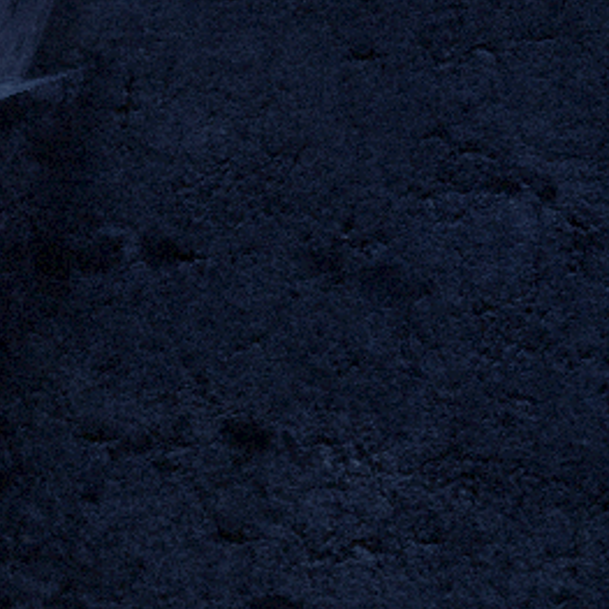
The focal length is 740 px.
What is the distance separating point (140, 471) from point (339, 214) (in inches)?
44.8

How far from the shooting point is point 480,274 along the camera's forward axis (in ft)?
8.71

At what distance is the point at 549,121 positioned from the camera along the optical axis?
2779mm

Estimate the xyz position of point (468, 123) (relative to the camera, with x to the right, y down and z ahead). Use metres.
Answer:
(0.55, -0.64, 2.78)

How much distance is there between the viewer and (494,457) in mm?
2519

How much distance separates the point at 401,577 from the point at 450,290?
94 centimetres

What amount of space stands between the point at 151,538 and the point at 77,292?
91 centimetres

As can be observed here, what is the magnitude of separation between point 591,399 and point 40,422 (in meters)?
1.81

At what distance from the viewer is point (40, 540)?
243 centimetres

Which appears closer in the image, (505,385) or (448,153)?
(505,385)

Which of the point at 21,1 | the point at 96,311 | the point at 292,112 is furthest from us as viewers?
the point at 21,1

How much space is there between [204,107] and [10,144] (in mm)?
755

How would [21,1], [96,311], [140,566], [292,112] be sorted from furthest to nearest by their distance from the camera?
[21,1]
[292,112]
[96,311]
[140,566]

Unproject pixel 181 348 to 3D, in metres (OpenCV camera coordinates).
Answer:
(-0.44, 0.15, 2.59)

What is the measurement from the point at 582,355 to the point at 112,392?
154cm

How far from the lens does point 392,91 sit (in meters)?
2.81

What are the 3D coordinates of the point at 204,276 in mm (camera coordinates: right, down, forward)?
(-368, -101, 2647)

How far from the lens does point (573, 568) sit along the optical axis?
2451 millimetres

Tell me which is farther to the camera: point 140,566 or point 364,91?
point 364,91

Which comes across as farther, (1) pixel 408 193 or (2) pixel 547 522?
(1) pixel 408 193

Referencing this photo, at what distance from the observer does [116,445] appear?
251 centimetres

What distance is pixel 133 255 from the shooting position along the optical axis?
8.74 feet

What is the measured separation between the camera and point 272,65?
284 centimetres
